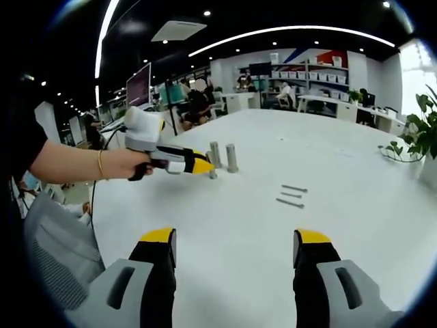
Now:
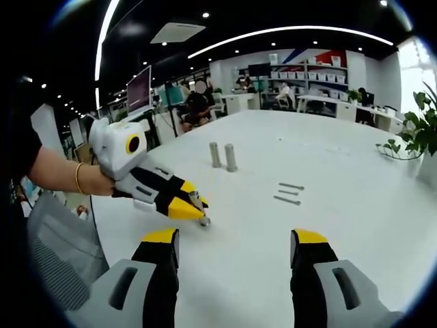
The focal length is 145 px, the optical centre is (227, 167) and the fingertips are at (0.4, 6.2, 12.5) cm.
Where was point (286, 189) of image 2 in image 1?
[288, 191]
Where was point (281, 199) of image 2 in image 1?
[284, 201]
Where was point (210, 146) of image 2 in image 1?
[211, 146]
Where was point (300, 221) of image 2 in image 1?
[303, 224]
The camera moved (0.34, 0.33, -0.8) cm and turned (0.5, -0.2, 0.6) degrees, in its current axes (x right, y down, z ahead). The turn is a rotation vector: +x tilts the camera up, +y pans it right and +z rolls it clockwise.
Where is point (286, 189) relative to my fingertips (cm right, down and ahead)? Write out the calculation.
Same point in image 1: (288, 191)
Lens distortion: small
Corrected for the turn = (288, 191) rotated by (-0.5, 0.2, -0.6) degrees = (289, 192)
Parallax in x = 289 - 286 = 3 px, too small to triangulate
Depth by eye ≈ 26.6 cm
Right of the camera ≈ 11.4 cm
Down from the camera ≈ 4.4 cm
Offset = (right, down, depth) - fingertips = (11.4, 4.4, 26.6) - (0.4, 6.2, 12.5) = (11.0, -1.8, 14.1) cm
Between the fingers? no
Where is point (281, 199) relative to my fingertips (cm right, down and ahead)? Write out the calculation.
Same point in image 1: (284, 201)
Lens distortion: small
Corrected for the turn = (284, 201) rotated by (-0.5, 0.2, -0.6) degrees = (285, 202)
Parallax in x = 285 - 281 = 4 px, too small to triangulate
Depth by eye ≈ 24.7 cm
Right of the camera ≈ 9.8 cm
Down from the camera ≈ 5.8 cm
Offset = (right, down, depth) - fingertips = (9.8, 5.8, 24.7) - (0.4, 6.2, 12.5) = (9.4, -0.4, 12.2) cm
Between the fingers? no
